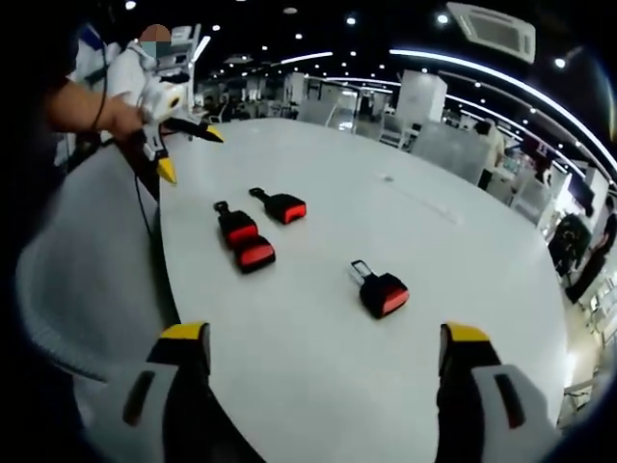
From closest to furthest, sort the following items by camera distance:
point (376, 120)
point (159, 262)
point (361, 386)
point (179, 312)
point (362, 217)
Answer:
point (361, 386) → point (179, 312) → point (159, 262) → point (362, 217) → point (376, 120)

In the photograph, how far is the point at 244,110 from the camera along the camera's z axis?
14.734ft

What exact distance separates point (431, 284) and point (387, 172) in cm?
49.0

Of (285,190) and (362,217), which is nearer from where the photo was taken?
(362,217)

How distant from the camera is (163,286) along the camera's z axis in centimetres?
22.3

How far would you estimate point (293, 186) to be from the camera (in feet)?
1.562

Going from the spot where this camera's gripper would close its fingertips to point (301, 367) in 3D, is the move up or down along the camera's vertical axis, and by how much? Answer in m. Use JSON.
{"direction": "down", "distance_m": 0.067}

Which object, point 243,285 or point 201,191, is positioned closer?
point 243,285

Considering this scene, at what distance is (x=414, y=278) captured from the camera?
27.8 cm

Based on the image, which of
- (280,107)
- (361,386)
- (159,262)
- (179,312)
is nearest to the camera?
(361,386)

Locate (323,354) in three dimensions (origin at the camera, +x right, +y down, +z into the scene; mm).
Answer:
(8, 120, 183)

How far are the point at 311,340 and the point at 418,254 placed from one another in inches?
9.37

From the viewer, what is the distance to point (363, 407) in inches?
5.41

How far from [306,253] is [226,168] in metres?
0.426

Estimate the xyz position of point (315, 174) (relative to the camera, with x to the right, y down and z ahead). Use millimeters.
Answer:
(1, -174, 553)

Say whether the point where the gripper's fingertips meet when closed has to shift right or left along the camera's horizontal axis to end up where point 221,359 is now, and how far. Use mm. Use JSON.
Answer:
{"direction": "left", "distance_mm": 99}

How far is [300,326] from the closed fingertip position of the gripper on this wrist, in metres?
0.092

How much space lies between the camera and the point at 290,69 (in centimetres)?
457.4

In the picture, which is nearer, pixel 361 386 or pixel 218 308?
pixel 361 386

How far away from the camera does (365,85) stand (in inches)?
185.66

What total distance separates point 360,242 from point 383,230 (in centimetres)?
6.8

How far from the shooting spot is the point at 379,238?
345mm

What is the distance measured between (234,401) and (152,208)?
41.6 centimetres

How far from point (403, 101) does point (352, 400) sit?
557.3cm

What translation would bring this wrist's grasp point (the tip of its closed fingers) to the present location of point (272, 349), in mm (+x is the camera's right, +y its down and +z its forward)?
(-48, 53, 56)

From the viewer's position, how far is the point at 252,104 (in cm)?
449.8

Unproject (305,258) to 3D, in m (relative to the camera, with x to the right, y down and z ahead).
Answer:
(-0.015, 0.031, 0.292)
